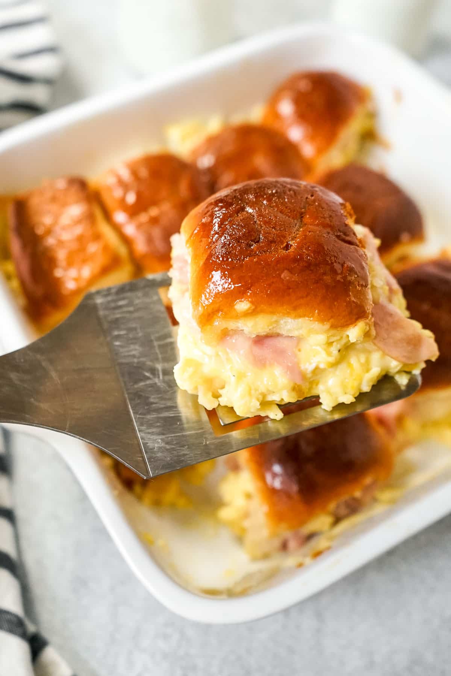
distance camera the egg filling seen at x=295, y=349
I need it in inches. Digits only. 10.8
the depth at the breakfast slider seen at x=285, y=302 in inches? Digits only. 10.4
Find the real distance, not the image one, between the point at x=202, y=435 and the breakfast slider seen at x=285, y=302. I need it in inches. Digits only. 2.0
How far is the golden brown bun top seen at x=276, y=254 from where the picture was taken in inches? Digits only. 10.6
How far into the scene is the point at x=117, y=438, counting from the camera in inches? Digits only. 11.4
